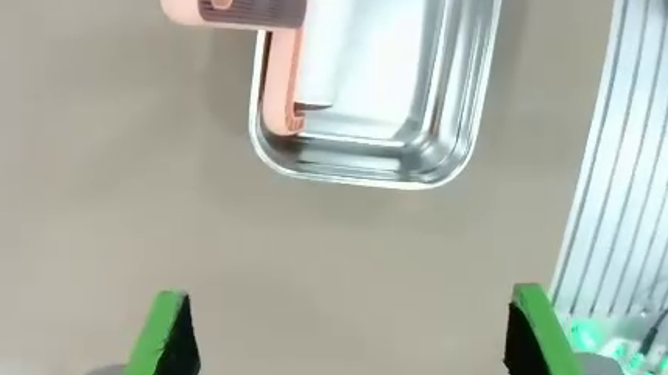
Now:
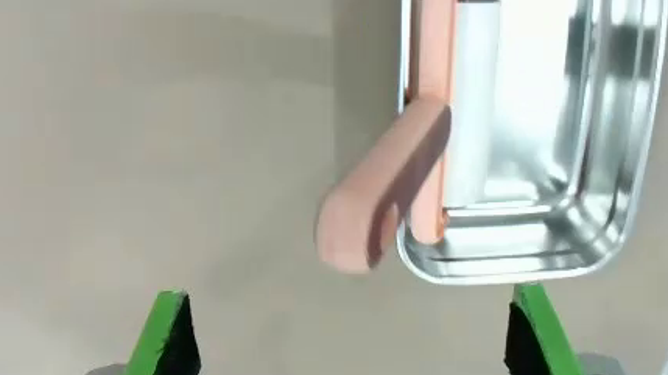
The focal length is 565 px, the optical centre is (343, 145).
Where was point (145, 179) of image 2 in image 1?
[39, 69]
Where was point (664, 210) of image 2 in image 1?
[520, 174]
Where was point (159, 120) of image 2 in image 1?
[63, 14]
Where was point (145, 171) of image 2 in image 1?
[41, 62]
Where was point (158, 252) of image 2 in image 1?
[36, 145]
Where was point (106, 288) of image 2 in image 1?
out of view
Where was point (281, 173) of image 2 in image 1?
[158, 77]
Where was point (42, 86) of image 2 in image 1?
out of view
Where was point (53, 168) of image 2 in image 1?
out of view
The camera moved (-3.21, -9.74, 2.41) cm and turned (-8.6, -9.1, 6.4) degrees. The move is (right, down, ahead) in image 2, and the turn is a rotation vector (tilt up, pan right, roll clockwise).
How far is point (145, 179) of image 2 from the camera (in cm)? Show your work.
Match in image 1: (39, 69)
Lens distortion: too large to triangulate
Depth: about 31.1 cm
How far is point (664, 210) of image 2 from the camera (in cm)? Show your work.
Match in image 1: (520, 174)
Lens distortion: too large to triangulate
Depth: about 33.8 cm
